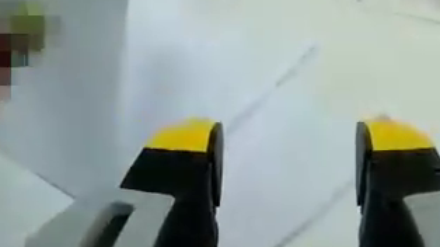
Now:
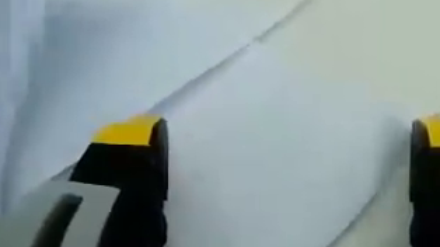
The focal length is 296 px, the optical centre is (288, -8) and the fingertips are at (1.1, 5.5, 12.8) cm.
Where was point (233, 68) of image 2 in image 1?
[257, 114]
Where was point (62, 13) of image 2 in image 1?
[111, 61]
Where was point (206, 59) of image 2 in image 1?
[238, 104]
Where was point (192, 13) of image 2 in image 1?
[221, 65]
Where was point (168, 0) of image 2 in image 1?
[197, 50]
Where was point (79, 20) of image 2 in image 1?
[127, 67]
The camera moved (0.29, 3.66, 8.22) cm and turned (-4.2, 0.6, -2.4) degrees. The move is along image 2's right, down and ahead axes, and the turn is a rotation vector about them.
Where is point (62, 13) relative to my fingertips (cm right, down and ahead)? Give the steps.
Same point in image 1: (111, 61)
Lens distortion: too large to triangulate
Depth by eye ≈ 22.9 cm
Right of the camera ≈ -22.3 cm
Down from the camera ≈ 2.1 cm
Offset = (right, down, depth) − fingertips = (-22.3, 2.1, 22.9) − (1.1, 5.5, 12.8) = (-23.4, -3.4, 10.1) cm
Between the fingers? no
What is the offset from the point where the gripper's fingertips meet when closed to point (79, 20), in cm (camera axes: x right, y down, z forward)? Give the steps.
Same point in image 1: (127, 67)
Lens distortion: too large to triangulate
Depth by eye ≈ 21.7 cm
Right of the camera ≈ -18.8 cm
Down from the camera ≈ 2.5 cm
Offset = (right, down, depth) − fingertips = (-18.8, 2.5, 21.7) − (1.1, 5.5, 12.8) = (-19.9, -3.0, 8.9) cm
Between the fingers? no
